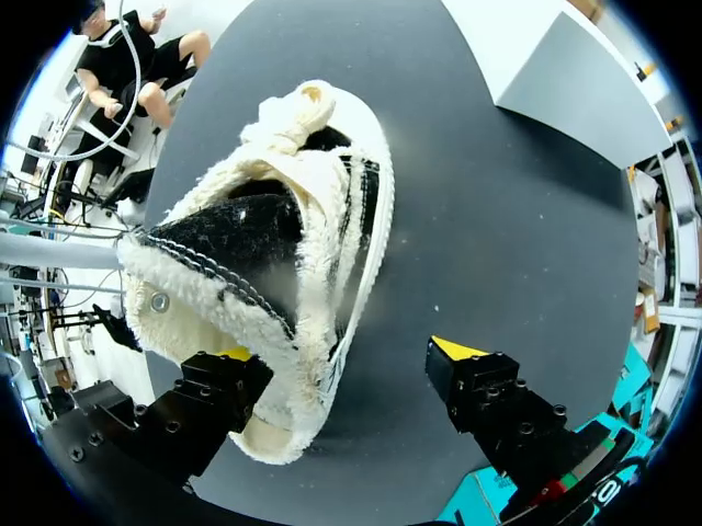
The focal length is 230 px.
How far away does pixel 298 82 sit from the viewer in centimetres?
17.1

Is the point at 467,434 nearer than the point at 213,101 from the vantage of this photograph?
Yes

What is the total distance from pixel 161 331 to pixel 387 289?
140 mm

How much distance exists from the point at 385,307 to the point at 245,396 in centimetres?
10.8

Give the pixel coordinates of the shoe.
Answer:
[275,275]

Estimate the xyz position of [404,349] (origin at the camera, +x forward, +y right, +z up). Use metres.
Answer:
(0.155, 0.038, -0.065)

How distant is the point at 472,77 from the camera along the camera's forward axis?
162mm

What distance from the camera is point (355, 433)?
15.3 cm

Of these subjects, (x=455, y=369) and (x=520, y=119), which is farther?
(x=520, y=119)

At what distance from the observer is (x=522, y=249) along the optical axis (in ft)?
0.502

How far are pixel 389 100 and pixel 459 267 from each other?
0.152 metres

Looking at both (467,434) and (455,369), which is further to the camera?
(467,434)

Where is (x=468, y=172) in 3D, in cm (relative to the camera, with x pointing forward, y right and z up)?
(15.8, 9.4, 6.9)

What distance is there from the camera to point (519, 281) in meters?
0.152

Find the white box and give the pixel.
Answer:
(570, 77)

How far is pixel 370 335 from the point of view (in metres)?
0.157

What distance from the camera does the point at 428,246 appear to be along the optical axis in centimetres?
15.8

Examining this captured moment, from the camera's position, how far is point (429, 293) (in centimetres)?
15.6

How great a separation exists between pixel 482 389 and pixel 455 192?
14.1cm
